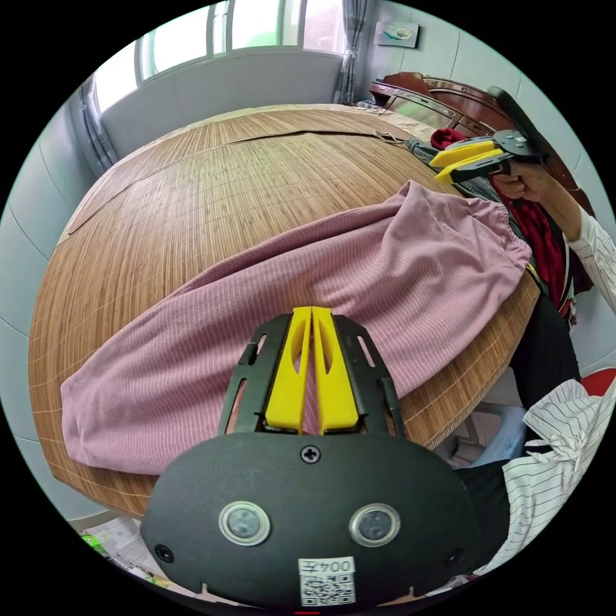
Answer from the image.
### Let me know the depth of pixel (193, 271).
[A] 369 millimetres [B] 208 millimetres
B

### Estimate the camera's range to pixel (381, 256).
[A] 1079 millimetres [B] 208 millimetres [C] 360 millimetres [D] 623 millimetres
B

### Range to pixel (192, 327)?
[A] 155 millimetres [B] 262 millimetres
A

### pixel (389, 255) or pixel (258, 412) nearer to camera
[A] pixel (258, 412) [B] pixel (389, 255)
A

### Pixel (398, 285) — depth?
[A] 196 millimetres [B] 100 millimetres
A

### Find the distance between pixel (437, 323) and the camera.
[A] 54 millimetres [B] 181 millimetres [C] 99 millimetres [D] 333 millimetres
B

